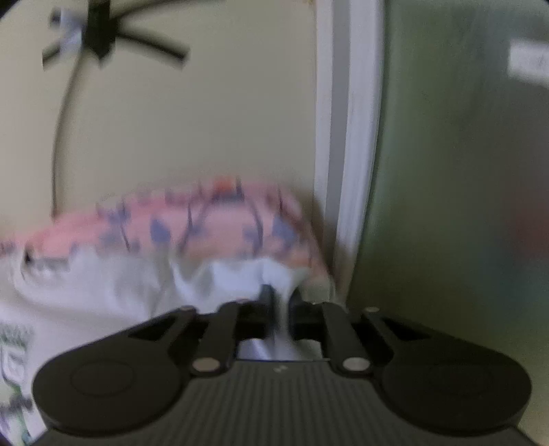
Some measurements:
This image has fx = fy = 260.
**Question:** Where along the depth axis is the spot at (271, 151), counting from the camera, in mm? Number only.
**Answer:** 333

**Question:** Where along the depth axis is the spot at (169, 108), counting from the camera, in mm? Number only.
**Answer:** 266

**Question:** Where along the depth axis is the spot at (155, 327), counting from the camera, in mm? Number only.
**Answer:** 74

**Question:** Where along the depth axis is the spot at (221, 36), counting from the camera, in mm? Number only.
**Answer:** 231

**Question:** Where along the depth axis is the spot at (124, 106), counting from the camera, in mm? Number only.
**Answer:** 245

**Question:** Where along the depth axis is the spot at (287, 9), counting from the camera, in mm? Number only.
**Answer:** 223

